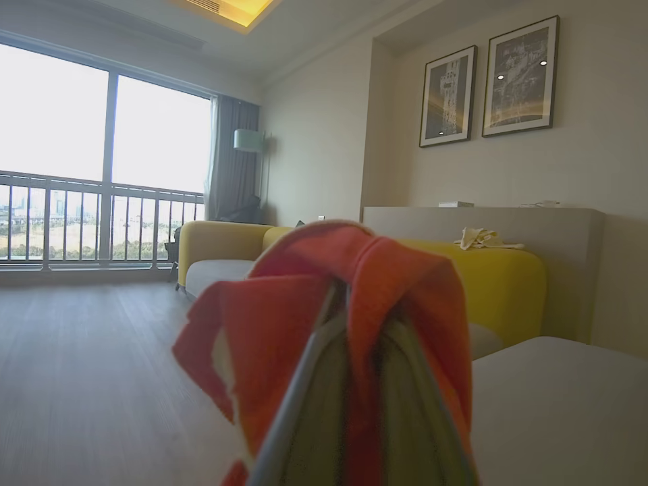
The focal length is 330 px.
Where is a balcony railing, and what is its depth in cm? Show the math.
Location: (46, 220)
Edge pixels: (72, 264), (81, 180)
Apparent size = sqrt((81 - 72)^2 + (264 - 180)^2) = 84 px
True size: about 71.4 cm
Distance = focal length * true size / apparent size = 330 * 71.4 / 84 = 280.5 cm
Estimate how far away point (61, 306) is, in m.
2.115
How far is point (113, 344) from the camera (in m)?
1.629
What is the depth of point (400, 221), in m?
2.045
